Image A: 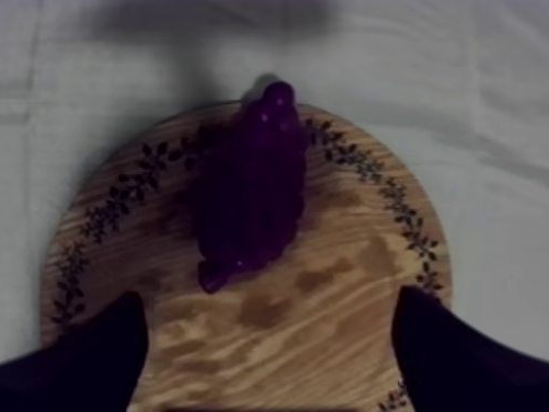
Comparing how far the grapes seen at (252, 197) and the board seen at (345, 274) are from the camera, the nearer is the grapes.
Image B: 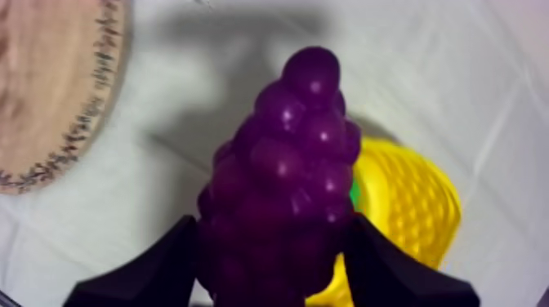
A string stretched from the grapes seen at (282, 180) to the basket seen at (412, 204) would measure 24 centimeters.
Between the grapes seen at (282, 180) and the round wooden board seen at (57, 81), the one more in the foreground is the grapes.
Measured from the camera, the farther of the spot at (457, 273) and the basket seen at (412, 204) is the spot at (457, 273).
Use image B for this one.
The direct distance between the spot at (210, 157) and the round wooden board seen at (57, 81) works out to 18 centimeters.
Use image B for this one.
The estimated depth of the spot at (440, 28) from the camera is 32 centimeters.
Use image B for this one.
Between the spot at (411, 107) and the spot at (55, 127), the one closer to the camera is the spot at (55, 127).
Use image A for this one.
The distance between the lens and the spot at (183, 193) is 26 centimeters.
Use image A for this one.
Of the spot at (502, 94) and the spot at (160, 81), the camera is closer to the spot at (160, 81).
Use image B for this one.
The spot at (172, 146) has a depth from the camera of 29 centimeters.
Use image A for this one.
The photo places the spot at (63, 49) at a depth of 24 centimeters.
